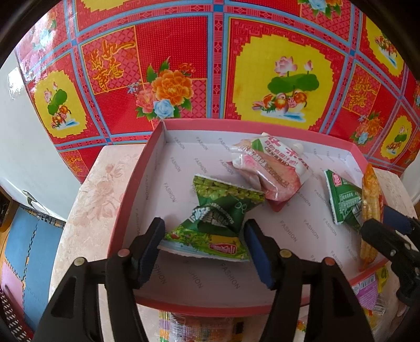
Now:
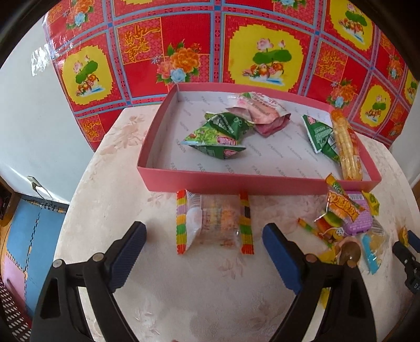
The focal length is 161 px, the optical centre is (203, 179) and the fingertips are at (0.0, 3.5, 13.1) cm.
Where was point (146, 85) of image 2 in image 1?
[124, 120]
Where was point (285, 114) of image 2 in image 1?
[308, 177]
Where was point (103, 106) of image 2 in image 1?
[80, 141]
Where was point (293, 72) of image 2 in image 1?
[318, 105]
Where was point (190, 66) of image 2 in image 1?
[180, 96]
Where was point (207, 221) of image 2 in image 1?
out of view
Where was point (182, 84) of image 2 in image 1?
[170, 120]
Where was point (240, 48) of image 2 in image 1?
[250, 70]
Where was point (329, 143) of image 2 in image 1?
[353, 212]
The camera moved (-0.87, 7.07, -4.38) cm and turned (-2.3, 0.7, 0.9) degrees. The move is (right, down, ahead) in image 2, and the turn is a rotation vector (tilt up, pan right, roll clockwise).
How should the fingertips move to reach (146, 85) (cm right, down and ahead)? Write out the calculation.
In image 1: (124, 120)
Lens distortion: too large to triangulate
Depth by eye ≈ 20.7 cm
Right of the camera ≈ -8.9 cm
Down from the camera ≈ -14.5 cm
From the fingertips = (right, down, depth) − fingertips = (-8.9, -14.5, 20.7) − (0.0, 3.5, 13.1) = (-8.9, -18.0, 7.6) cm
Between the fingers? no
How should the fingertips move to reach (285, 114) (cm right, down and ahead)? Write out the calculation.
In image 1: (308, 177)
Lens distortion: too large to triangulate
Depth by eye ≈ 16.6 cm
Right of the camera ≈ 10.1 cm
Down from the camera ≈ -7.9 cm
From the fingertips = (right, down, depth) − fingertips = (10.1, -7.9, 16.6) − (0.0, 3.5, 13.1) = (10.1, -11.4, 3.5) cm
Between the fingers? no
